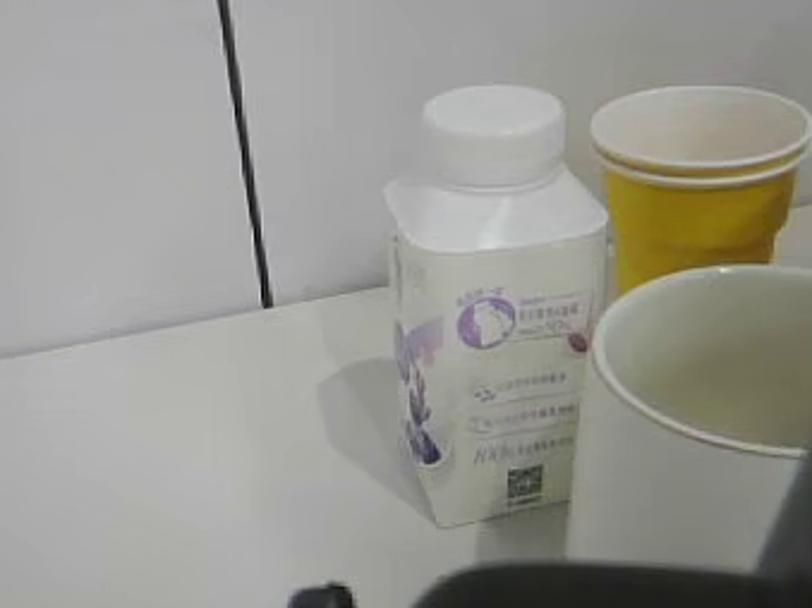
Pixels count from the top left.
What is the longest measurement of the bottle at 499,235? In cm, please. Just the number.

12.4

How about the bottle at 499,235, does it exceed 4 centimeters across?

yes

